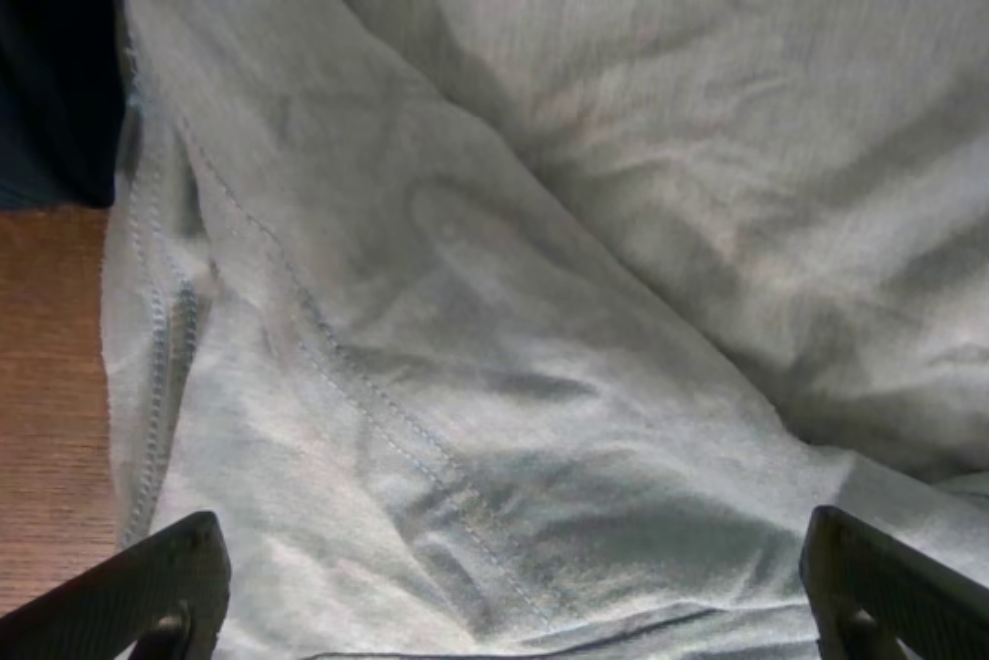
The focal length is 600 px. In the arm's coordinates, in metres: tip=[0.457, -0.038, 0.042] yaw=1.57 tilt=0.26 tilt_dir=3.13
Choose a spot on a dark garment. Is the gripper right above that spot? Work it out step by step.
Dark garment: pixel (28, 90)
Going straight down, the gripper lands at: (515, 445)
Gap right in the picture ≈ -0.083 m
Gap up in the picture ≈ 0.071 m
Picture right, in the arm's axes = (cos(yaw), sin(yaw)) = (cos(1.57), sin(1.57)) = (0.001, 1.000)
Picture up, in the arm's axes = (-sin(yaw), cos(yaw)) = (-1.000, 0.001)
Move = gap right × picture right + gap up × picture up = -0.083 × (0.001, 1.000) + 0.071 × (-1.000, 0.001) = (-0.071, -0.083) m
Goal = tip + move = (0.457, -0.038) + (-0.071, -0.083) = (0.386, -0.121) m
Length of the move = √((-0.071)² + (-0.083)²) = 0.109 m
Lined up (within 0.02 m)? 0.109 ≥ 0.02, so no
